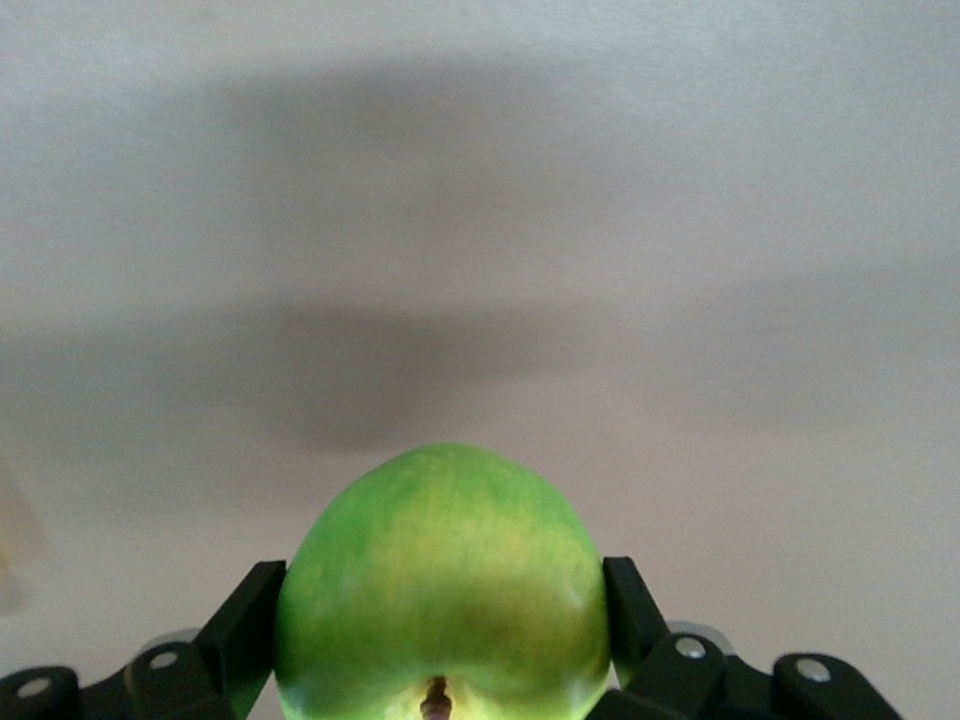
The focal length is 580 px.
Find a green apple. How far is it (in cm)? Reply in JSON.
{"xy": [444, 584], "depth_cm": 11.8}
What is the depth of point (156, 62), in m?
0.24
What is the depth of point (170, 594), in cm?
39.6
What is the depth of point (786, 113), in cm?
23.7
